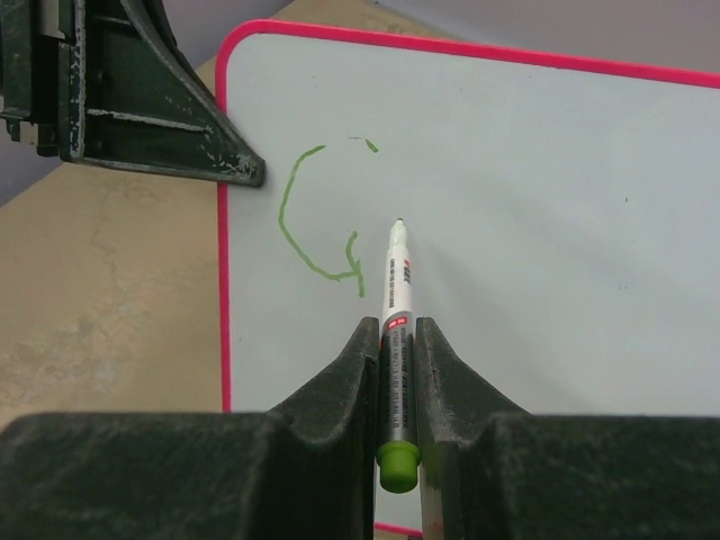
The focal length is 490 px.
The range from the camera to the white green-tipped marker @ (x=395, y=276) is 7.0 inches.
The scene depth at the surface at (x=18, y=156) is 21.3 inches.
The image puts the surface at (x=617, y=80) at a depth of 8.2 inches.
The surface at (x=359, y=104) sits 9.4 inches from the camera.
